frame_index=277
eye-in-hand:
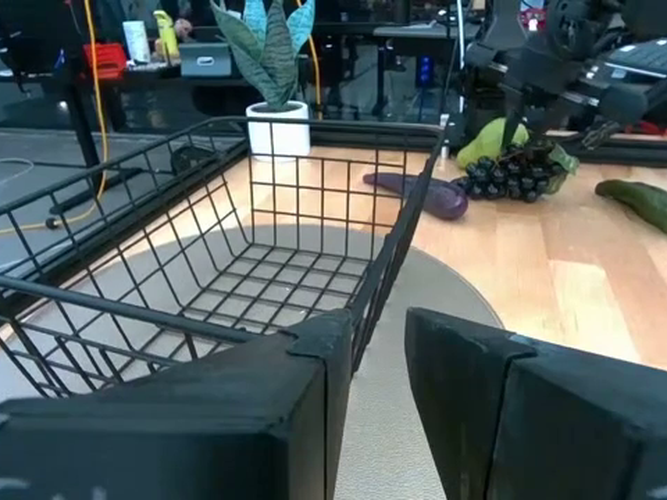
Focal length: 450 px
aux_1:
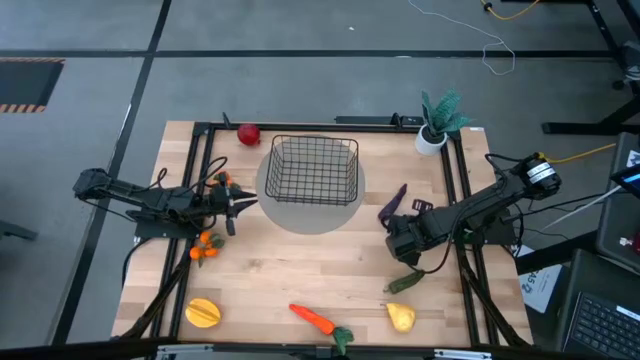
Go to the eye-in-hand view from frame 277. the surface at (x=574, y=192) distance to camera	60.5cm
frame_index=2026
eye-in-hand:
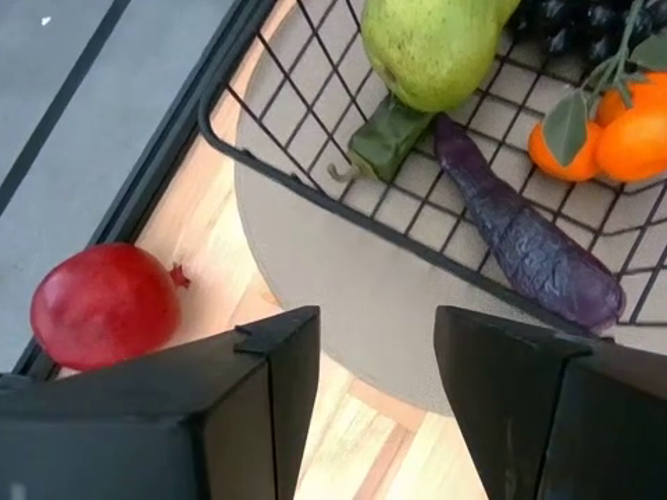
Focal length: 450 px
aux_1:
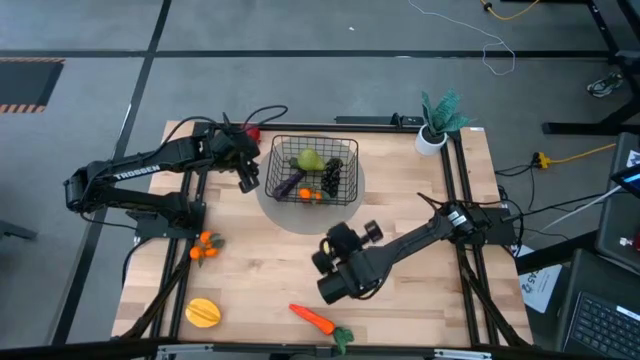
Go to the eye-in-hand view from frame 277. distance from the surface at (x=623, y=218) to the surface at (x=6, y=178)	371.3cm
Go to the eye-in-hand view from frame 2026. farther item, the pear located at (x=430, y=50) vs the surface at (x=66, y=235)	the surface at (x=66, y=235)
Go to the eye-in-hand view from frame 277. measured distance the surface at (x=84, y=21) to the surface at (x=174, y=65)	52.7cm
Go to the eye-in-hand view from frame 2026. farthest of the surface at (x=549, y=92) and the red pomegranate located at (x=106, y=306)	the surface at (x=549, y=92)
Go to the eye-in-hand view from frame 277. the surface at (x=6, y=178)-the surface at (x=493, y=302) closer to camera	the surface at (x=493, y=302)
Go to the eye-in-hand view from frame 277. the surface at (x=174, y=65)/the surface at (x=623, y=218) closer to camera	the surface at (x=623, y=218)
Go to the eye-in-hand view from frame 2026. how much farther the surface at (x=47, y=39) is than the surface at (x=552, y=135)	140.1cm
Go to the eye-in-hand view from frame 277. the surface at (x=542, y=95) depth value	47.8cm
